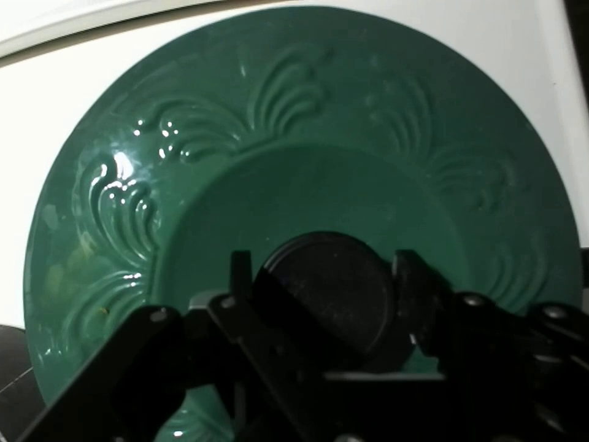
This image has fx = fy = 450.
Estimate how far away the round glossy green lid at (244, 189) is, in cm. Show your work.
Real span ≈ 21.5 cm
Edge pixels: (31, 229), (537, 135)
Apparent span = sqrt((537 - 31)^2 + (229 - 135)^2) = 515 px
Distance = focal length * real span / apparent span = 450 * 21.5 / 515 = 18.8 cm
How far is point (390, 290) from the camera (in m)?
0.159
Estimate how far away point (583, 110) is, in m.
0.346
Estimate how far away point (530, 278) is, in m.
0.183
